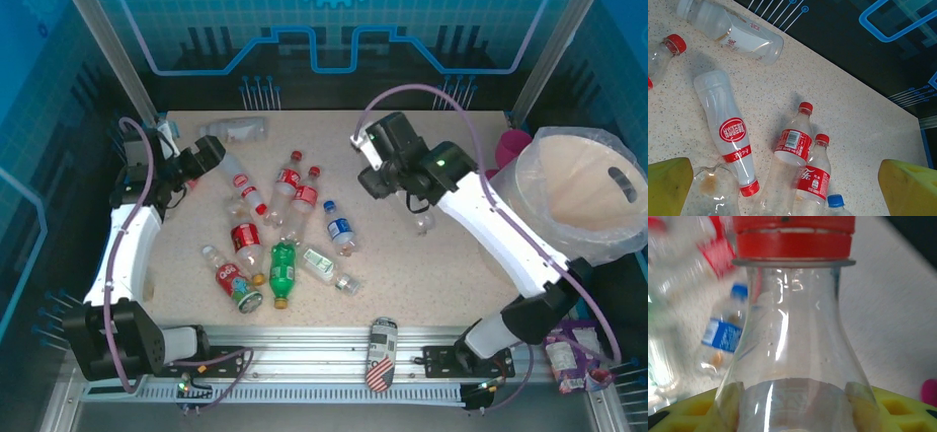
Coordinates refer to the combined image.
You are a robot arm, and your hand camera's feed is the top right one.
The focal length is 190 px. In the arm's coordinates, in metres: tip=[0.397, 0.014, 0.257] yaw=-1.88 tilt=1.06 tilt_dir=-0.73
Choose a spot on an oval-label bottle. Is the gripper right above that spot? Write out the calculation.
Oval-label bottle: pixel (731, 129)
Where the gripper would land: (688, 181)
Offset right in the image: about 0.035 m
Offset up in the image: about 0.071 m
Image right, in the arm's axes = (cos(yaw), sin(yaw)) = (cos(-1.88), sin(-1.88)) = (-0.304, -0.953)
Image up, in the arm's axes = (-sin(yaw), cos(yaw)) = (0.953, -0.304)
Move = offset right * image right + offset up * image up = 0.035 * (-0.304, -0.953) + 0.071 * (0.953, -0.304) = (0.057, -0.055) m
Target = tip + move = (0.397, 0.014) + (0.057, -0.055) = (0.454, -0.041) m
Distance to move = sqrt(0.057^2 + (-0.055)^2) = 0.079 m
Lined up (within 0.02 m)? 0.079 >= 0.02, so no
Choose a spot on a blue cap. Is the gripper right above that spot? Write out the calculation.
Blue cap: pixel (835, 199)
Where the gripper would land: (688, 181)
Offset right in the image: about 0.268 m
Offset up in the image: about -0.026 m
Image right, in the arm's axes = (cos(yaw), sin(yaw)) = (cos(-1.88), sin(-1.88)) = (-0.304, -0.953)
Image up, in the arm's axes = (-sin(yaw), cos(yaw)) = (0.953, -0.304)
Move = offset right * image right + offset up * image up = 0.268 * (-0.304, -0.953) + (-0.026) * (0.953, -0.304) = (-0.106, -0.248) m
Target = tip + move = (0.397, 0.014) + (-0.106, -0.248) = (0.291, -0.234) m
Distance to move = sqrt((-0.106)^2 + (-0.248)^2) = 0.270 m
Lined up (within 0.02 m)? 0.270 >= 0.02, so no
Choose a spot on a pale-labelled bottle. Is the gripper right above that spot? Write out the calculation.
Pale-labelled bottle: pixel (731, 30)
Where the gripper would land: (688, 181)
Offset right in the image: about 0.008 m
Offset up in the image: about 0.249 m
Image right, in the arm's axes = (cos(yaw), sin(yaw)) = (cos(-1.88), sin(-1.88)) = (-0.304, -0.953)
Image up, in the arm's axes = (-sin(yaw), cos(yaw)) = (0.953, -0.304)
Move = offset right * image right + offset up * image up = 0.008 * (-0.304, -0.953) + 0.249 * (0.953, -0.304) = (0.235, -0.083) m
Target = tip + move = (0.397, 0.014) + (0.235, -0.083) = (0.632, -0.069) m
Distance to move = sqrt(0.235^2 + (-0.083)^2) = 0.249 m
Lined up (within 0.02 m)? 0.249 >= 0.02, so no
